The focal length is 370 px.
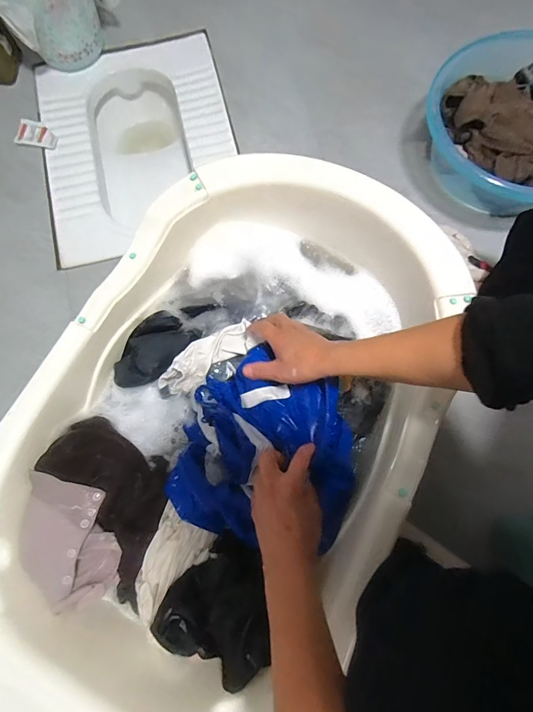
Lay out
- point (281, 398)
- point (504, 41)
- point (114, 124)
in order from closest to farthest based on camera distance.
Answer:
point (281, 398)
point (504, 41)
point (114, 124)

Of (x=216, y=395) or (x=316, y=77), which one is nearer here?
(x=216, y=395)

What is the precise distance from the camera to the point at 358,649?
1.187 feet

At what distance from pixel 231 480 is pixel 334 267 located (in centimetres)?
39.5

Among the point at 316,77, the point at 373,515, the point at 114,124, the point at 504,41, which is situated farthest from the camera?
the point at 114,124

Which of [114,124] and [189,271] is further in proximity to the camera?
[114,124]

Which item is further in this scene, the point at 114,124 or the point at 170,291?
the point at 114,124

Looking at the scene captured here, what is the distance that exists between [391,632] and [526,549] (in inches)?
10.75

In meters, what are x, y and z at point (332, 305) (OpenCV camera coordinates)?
(0.112, -0.084, 0.620)

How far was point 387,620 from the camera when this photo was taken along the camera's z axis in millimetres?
401

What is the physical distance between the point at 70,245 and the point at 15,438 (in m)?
0.463

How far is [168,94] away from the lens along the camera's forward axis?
98.2 cm

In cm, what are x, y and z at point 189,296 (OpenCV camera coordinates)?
(-13.2, -10.2, 63.5)

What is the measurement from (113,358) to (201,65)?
80.8 centimetres

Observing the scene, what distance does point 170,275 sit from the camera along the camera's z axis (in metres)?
0.642

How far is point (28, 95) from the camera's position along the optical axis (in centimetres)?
90.0

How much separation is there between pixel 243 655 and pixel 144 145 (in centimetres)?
118.4

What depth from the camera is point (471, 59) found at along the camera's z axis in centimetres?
75.1

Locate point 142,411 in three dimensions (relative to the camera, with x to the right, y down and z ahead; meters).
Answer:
(-0.199, 0.089, 0.591)

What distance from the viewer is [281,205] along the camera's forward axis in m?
0.608

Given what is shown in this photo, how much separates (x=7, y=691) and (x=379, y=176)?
1024 mm

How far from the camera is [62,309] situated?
2.504 feet

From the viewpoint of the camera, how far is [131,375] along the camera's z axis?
572 mm
